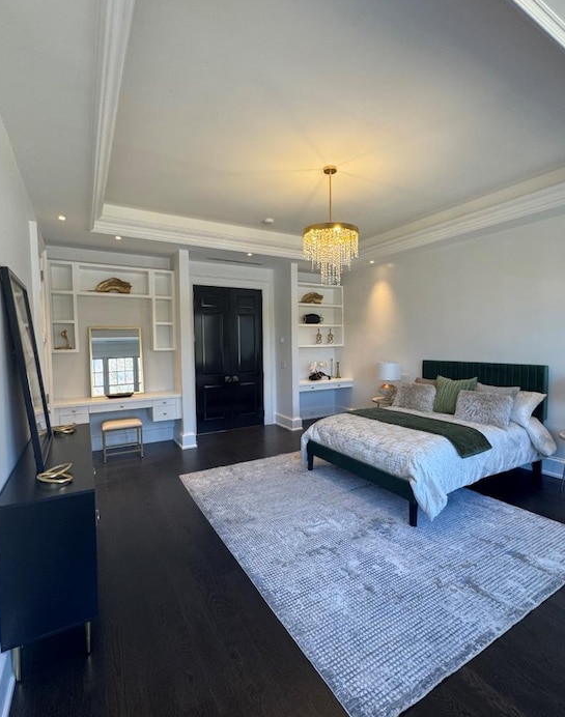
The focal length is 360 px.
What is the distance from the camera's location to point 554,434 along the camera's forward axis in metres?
3.80

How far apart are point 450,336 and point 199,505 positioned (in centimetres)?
372

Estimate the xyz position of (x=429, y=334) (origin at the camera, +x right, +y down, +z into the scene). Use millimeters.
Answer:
(2126, -362, 5111)

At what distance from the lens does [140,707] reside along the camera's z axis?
1595mm

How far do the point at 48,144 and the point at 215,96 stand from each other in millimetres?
1077

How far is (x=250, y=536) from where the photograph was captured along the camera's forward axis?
9.29ft

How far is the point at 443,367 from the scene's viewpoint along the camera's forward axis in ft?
16.0

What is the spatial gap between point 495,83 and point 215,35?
65.6 inches

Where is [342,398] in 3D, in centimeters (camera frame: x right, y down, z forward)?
(118, 75, 702)

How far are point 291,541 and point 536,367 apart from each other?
10.5ft

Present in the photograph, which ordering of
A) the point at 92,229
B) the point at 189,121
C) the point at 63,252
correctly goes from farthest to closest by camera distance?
the point at 63,252
the point at 92,229
the point at 189,121

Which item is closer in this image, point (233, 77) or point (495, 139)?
point (233, 77)

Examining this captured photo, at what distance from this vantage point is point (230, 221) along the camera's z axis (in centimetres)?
468

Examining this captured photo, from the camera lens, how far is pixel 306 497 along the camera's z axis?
343 cm

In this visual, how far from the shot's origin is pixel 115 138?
2.71 m

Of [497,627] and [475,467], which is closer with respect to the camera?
[497,627]

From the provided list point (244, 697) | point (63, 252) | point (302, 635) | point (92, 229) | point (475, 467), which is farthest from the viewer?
point (63, 252)

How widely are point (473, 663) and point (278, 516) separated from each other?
1.67 meters

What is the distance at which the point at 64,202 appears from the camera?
327cm

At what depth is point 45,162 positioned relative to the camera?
2502 mm

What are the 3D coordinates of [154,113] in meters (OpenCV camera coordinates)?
(-0.85, -1.66, 2.42)

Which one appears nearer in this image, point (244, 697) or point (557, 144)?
point (244, 697)

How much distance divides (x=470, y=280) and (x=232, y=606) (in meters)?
4.34
